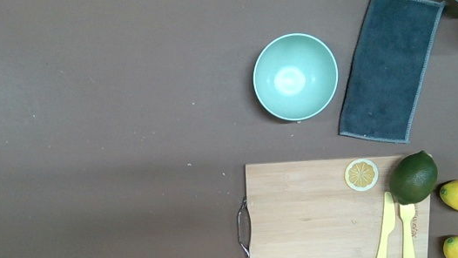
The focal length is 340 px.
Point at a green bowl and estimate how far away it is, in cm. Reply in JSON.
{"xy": [296, 69], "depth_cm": 57.0}
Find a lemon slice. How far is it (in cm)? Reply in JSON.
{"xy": [361, 172], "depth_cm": 59.5}
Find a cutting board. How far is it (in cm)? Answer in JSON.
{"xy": [315, 227], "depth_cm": 61.5}
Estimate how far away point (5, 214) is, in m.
0.635
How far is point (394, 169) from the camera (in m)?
0.567
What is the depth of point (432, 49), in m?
0.570
